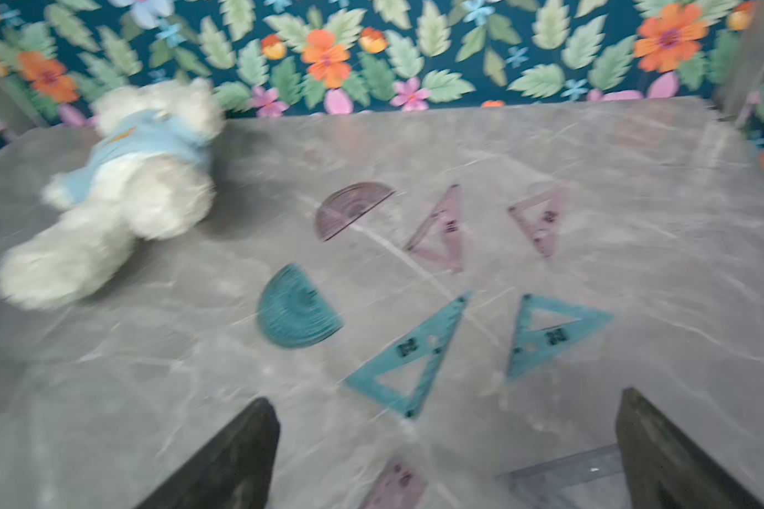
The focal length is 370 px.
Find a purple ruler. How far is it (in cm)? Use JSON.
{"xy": [392, 500], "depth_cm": 24.0}
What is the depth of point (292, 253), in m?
0.40
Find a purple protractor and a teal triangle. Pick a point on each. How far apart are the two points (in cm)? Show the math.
Purple protractor: pixel (355, 199), depth ≈ 44.4 cm
Teal triangle: pixel (425, 344), depth ≈ 31.2 cm
Offset across the image ≈ 14.5 cm
Depth offset = 44.4 - 31.2 = 13.2 cm
Distance = sqrt(offset across the image^2 + depth offset^2) = sqrt(14.5^2 + 13.2^2) = 19.6 cm
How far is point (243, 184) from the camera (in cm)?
48.7
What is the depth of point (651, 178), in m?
0.42
